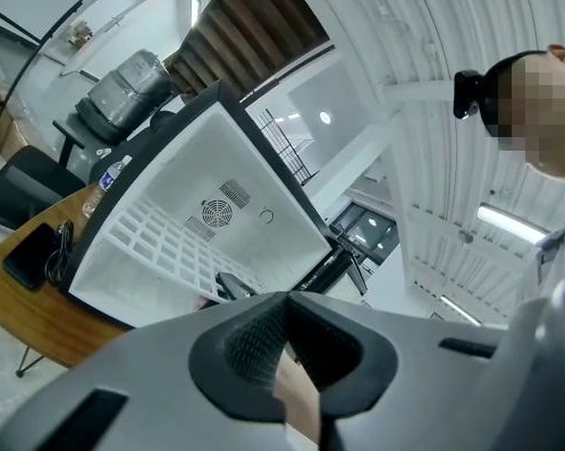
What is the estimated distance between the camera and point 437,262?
2891 mm

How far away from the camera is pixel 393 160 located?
1.771 metres

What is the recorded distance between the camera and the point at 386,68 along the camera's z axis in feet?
3.665

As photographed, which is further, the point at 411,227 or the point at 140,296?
the point at 411,227

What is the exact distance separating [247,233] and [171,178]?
0.872 feet

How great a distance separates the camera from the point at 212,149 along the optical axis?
36.9 cm

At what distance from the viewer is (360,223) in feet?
18.404

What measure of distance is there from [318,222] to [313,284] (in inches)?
5.88

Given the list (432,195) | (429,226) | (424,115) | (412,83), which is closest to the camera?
(412,83)

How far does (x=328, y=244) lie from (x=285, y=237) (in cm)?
14.4

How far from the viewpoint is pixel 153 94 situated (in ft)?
4.491

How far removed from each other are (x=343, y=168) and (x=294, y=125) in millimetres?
2774

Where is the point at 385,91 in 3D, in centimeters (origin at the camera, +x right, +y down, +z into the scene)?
(100.0, -129.2, 122.2)

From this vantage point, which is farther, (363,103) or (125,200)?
(363,103)

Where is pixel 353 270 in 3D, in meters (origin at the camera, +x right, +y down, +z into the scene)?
(0.180, 0.117, 0.415)

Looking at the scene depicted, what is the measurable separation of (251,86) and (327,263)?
8.535 ft

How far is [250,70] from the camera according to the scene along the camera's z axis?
1.728 m

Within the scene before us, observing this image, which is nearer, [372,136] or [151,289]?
[151,289]

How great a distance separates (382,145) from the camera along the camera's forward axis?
152.8 cm

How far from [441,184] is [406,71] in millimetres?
1419

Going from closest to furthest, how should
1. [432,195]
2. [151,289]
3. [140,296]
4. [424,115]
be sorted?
1. [140,296]
2. [151,289]
3. [424,115]
4. [432,195]

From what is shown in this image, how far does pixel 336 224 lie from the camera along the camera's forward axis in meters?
5.960

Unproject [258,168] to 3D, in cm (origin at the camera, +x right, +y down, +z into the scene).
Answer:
(-3.9, -9.0, 25.9)
